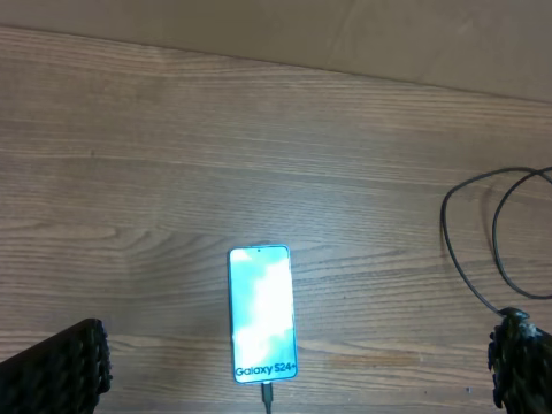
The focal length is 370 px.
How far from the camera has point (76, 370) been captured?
0.083 metres

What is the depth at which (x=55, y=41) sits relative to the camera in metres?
0.505

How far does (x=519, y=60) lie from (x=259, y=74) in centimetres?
36.3

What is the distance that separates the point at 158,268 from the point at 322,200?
22.6cm

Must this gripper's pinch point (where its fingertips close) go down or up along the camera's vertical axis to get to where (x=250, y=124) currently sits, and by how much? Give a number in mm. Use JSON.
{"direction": "up", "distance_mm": 147}

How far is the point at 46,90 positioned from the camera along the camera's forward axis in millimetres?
489

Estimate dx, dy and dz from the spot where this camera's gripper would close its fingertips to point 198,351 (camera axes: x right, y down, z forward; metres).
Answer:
(-0.094, 0.136, 0.346)

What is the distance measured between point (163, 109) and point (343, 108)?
0.819 feet

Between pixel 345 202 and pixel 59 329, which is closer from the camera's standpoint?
pixel 59 329

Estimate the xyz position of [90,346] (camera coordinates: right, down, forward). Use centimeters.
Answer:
(-4.3, 3.3, 8.8)

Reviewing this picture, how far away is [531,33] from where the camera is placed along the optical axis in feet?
1.485

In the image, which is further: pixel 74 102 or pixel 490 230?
pixel 490 230

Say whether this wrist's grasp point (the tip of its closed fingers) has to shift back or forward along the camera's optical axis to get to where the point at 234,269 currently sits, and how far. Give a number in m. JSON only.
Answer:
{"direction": "forward", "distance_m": 0.365}

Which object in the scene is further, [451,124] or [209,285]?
[451,124]

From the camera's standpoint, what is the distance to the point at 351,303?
47.7 cm

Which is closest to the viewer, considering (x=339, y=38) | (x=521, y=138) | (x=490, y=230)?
(x=339, y=38)

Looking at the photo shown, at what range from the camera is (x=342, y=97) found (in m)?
0.543

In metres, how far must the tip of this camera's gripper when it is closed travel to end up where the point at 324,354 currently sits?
0.397

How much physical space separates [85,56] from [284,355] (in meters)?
0.466

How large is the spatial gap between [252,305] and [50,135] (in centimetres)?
33.1

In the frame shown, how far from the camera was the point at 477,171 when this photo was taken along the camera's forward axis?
0.545 metres

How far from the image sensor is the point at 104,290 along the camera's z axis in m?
0.443

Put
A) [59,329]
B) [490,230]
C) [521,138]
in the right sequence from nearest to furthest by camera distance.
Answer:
[59,329], [490,230], [521,138]

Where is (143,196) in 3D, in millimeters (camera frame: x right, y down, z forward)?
(-166, -14, 474)

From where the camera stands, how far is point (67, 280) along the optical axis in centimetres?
44.1

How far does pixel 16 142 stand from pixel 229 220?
0.279 metres

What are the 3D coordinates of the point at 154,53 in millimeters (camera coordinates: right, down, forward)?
(-167, -212, 520)
